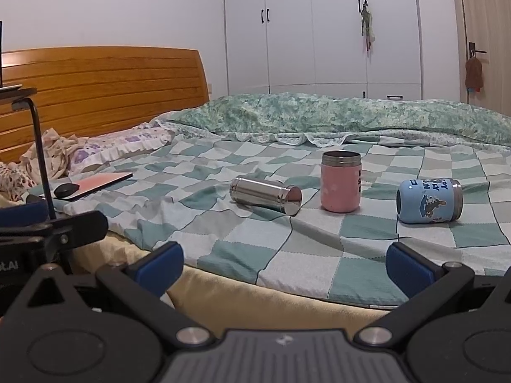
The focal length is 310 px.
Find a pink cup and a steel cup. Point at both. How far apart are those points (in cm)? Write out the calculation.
Pink cup: at (340, 181), depth: about 59.8 cm
Steel cup: at (265, 195), depth: about 62.9 cm
Gap in the image plane: about 15.1 cm
Depth gap = 62.9 - 59.8 = 3.1 cm
Straight-line distance = sqrt(gap in the image plane^2 + depth gap^2) = sqrt(15.1^2 + 3.1^2) = 15.4 cm
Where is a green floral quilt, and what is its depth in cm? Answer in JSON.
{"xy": [348, 115], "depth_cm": 131.3}
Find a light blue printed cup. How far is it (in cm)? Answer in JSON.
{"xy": [429, 202], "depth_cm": 50.5}
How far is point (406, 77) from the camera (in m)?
2.188
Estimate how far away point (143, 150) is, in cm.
128.6
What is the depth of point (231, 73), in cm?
280.9
